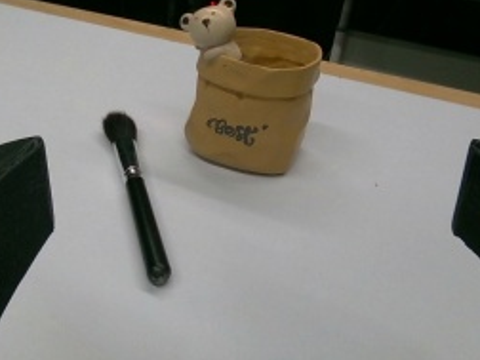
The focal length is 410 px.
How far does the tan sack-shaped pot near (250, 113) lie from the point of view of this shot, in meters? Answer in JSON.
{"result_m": 0.250}
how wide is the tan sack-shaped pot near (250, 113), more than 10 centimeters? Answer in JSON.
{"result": false}
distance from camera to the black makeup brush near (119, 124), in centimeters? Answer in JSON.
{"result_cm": 29.3}
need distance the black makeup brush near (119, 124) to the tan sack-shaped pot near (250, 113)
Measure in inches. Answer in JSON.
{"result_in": 3.9}
